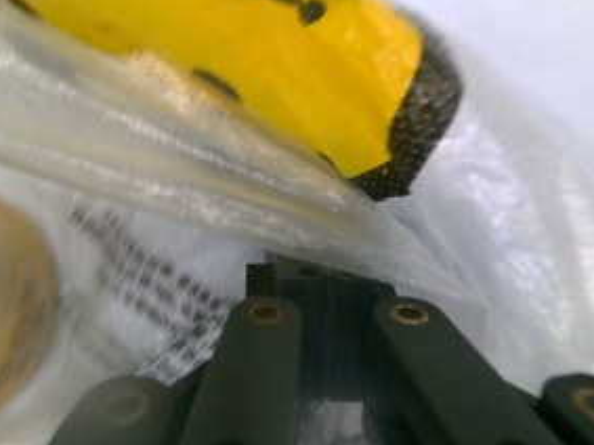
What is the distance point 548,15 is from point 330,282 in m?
0.097

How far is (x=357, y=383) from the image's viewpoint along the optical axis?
0.082 metres

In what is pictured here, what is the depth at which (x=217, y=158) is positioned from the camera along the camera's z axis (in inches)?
3.95

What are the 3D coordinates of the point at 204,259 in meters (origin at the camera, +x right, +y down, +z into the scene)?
(-0.020, 0.008, 0.100)

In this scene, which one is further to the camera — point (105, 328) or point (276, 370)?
point (105, 328)

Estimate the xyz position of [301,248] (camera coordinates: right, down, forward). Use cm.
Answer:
(0.1, 0.5, 9.5)

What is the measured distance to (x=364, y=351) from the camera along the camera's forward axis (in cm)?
7.9

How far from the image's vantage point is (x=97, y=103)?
0.101m

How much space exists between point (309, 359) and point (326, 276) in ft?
0.051

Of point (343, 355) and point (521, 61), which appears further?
point (521, 61)

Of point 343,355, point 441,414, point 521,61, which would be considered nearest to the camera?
point 441,414

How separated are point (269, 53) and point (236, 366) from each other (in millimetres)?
84

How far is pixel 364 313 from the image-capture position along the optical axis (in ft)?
0.263

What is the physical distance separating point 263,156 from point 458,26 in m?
0.068

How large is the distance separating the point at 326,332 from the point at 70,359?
0.059 meters

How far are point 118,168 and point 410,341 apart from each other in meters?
0.071

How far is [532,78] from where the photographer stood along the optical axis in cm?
12.2

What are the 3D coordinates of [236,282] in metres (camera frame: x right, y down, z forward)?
(-0.013, 0.013, 0.098)

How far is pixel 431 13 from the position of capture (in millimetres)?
124

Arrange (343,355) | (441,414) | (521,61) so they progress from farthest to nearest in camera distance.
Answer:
(521,61), (343,355), (441,414)

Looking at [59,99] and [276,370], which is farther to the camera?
[59,99]

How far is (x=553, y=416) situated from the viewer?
2.27 inches

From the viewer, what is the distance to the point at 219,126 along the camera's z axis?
0.100 m
